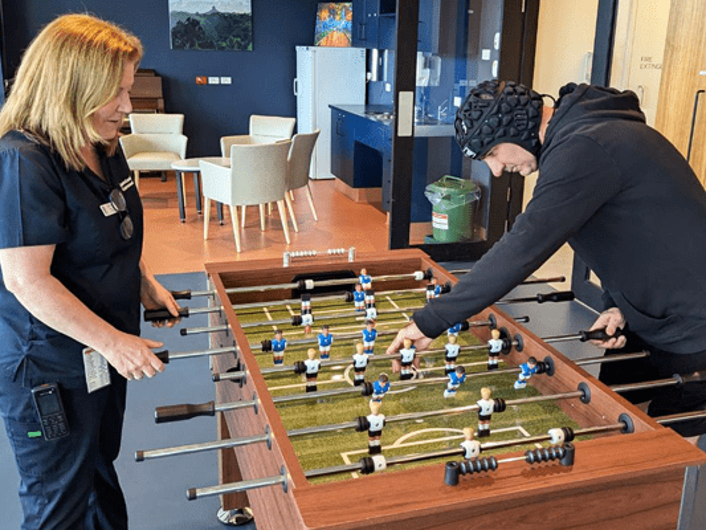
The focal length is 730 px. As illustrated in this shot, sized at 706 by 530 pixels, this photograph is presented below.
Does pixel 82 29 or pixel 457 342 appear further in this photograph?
pixel 457 342

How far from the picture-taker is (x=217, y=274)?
2419mm

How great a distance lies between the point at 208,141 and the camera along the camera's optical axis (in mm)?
9240

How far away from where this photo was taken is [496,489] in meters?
1.25

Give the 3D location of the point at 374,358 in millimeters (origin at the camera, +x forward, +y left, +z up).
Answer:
(1983, -58, -255)

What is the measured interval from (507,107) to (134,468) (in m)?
2.04

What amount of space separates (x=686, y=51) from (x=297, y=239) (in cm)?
354

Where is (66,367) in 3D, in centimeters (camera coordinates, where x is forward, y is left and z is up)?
(185, 72, -26)

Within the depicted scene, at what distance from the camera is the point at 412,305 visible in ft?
7.89

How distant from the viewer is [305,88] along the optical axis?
339 inches

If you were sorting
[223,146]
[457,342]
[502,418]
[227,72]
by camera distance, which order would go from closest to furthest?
[502,418] < [457,342] < [223,146] < [227,72]

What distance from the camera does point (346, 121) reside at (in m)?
7.77

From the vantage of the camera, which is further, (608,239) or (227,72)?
(227,72)

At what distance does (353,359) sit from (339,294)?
0.65 metres

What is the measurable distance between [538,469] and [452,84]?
4613 mm

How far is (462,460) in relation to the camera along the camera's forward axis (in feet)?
4.51

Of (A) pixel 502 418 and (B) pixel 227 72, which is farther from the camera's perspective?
(B) pixel 227 72

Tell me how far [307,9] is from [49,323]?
8072mm

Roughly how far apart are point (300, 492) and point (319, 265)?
1.41m

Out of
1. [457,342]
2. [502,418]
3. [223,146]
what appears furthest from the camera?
[223,146]

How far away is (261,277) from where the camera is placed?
2522mm

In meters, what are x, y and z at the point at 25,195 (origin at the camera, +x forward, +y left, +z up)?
(1.67, 0.74, 0.16)

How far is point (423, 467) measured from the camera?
51.6 inches
